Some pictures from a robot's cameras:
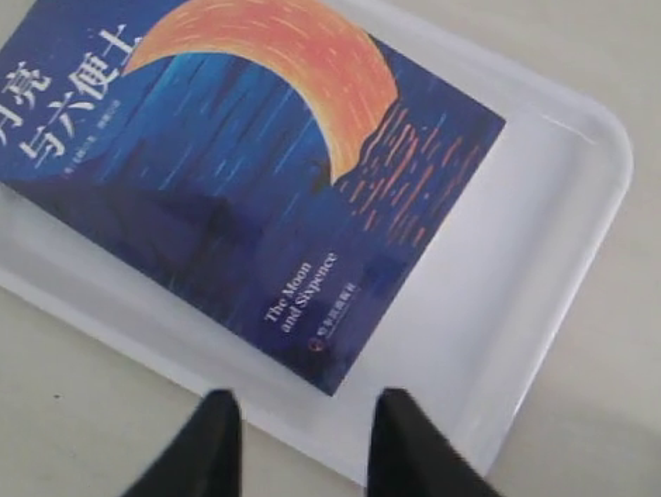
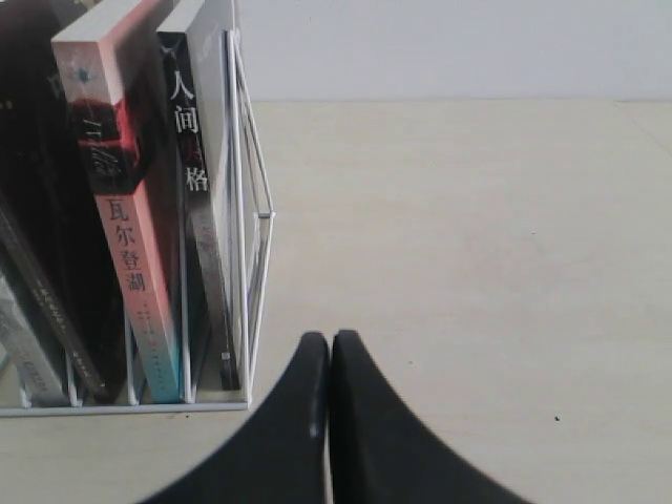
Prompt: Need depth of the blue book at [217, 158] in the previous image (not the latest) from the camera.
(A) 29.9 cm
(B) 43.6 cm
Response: A

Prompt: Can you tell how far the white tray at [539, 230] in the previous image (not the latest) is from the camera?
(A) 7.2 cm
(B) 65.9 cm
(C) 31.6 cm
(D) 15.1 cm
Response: C

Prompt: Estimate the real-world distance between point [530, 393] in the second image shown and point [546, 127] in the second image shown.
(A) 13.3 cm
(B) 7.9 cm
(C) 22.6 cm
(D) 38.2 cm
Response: D

